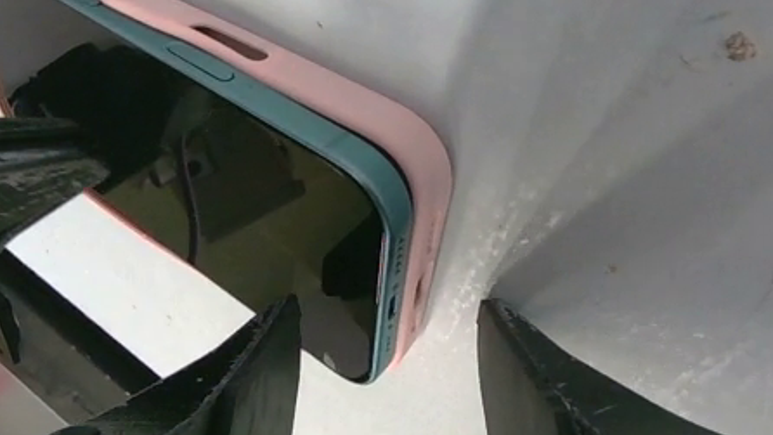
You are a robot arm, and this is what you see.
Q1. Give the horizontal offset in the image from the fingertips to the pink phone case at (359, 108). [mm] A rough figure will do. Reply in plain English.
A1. 6 mm left.

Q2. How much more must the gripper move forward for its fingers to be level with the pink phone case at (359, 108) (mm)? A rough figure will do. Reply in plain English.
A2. About 19 mm along the axis.

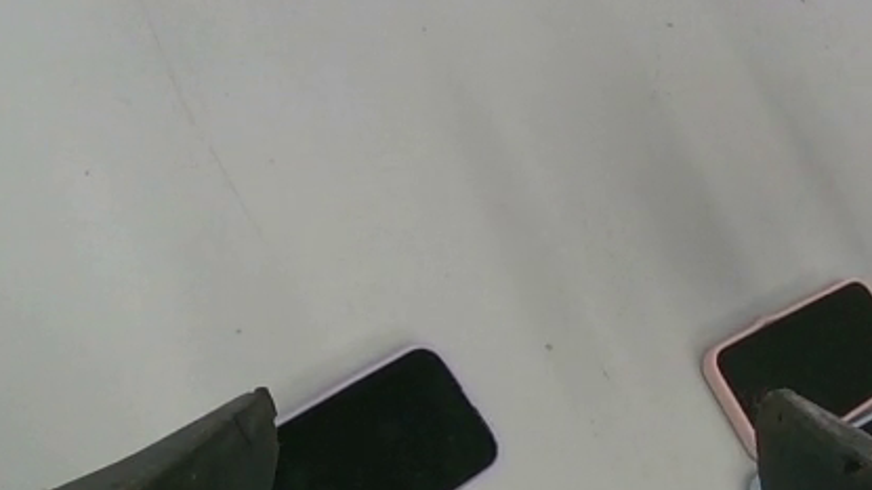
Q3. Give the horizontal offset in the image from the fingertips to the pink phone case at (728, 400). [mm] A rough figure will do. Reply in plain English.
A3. 121 mm right.

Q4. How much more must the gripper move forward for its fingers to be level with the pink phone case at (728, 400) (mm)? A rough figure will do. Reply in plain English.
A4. About 173 mm along the axis.

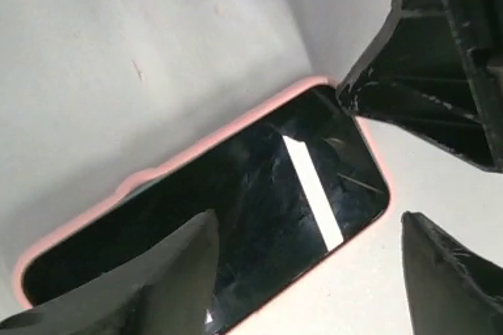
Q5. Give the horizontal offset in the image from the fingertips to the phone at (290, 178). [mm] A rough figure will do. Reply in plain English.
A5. 8 mm left.

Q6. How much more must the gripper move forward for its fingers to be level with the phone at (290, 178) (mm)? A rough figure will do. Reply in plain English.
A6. About 52 mm along the axis.

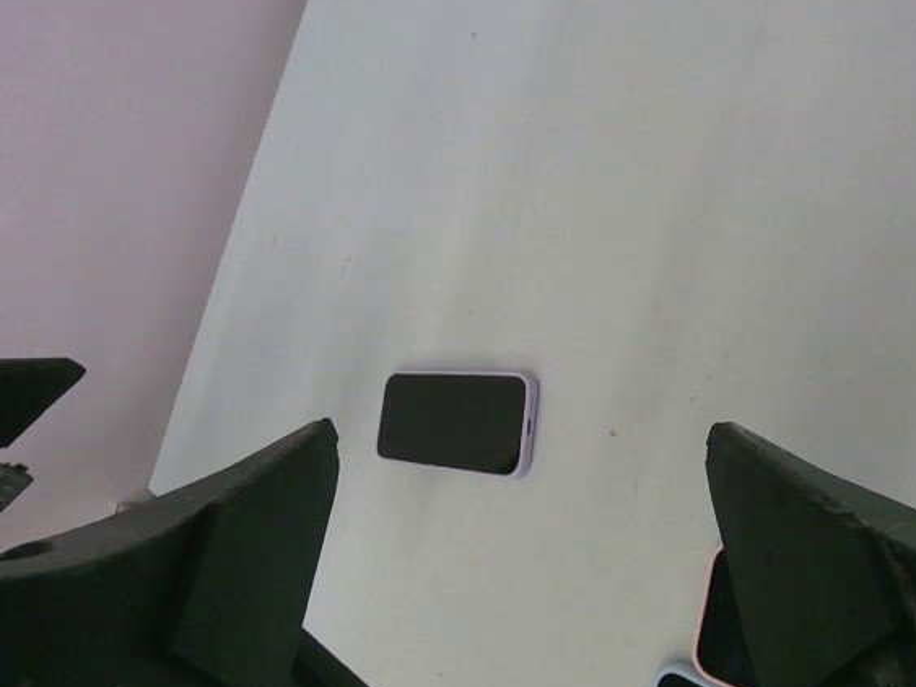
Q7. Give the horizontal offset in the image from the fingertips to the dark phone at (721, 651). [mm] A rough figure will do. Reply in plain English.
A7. 108 mm right.

